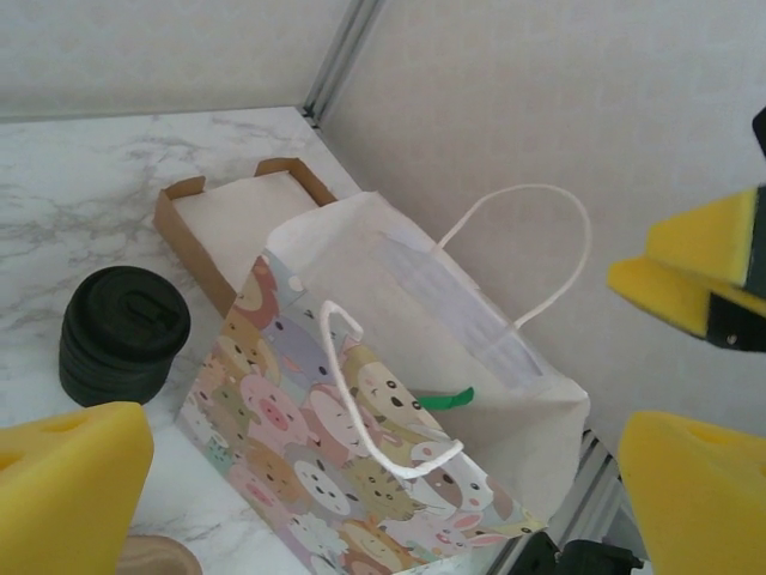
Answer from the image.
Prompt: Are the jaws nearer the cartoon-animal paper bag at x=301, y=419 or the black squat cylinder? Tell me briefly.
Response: Should be the cartoon-animal paper bag.

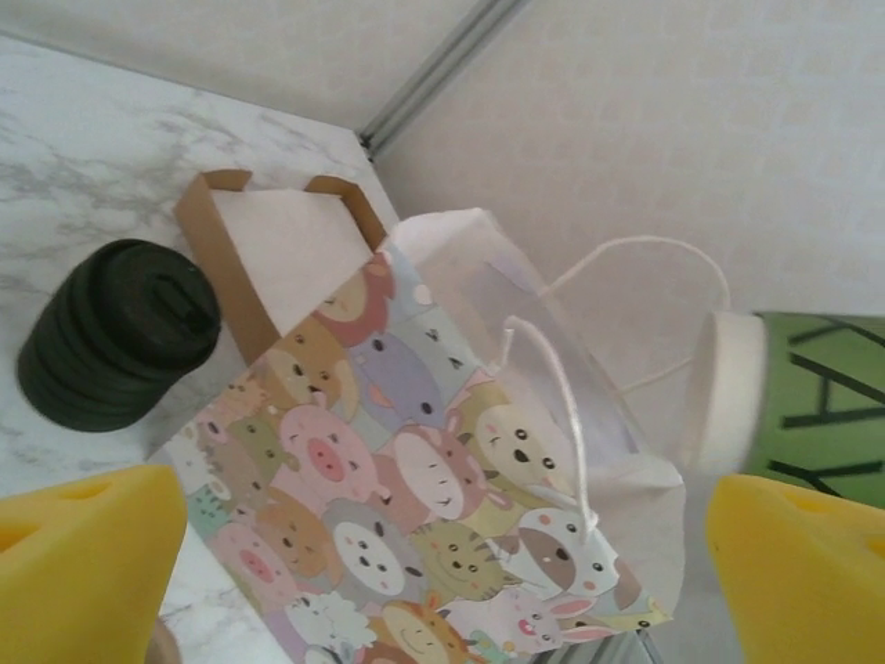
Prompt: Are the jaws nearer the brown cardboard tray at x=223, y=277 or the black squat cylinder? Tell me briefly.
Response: Should be the black squat cylinder.

